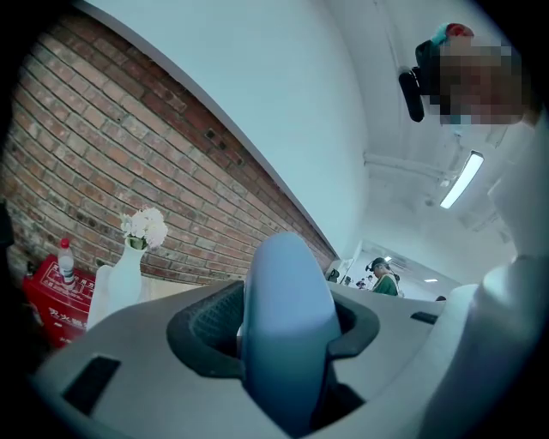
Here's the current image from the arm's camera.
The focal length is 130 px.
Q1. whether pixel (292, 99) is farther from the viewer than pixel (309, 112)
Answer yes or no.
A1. no

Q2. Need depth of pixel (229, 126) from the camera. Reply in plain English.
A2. Approximately 48.0 cm.

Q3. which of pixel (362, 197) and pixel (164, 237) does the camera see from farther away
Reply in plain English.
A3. It's pixel (362, 197).

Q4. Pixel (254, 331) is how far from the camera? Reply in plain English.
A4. Roughly 7.0 cm.

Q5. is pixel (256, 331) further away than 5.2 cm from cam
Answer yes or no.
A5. yes

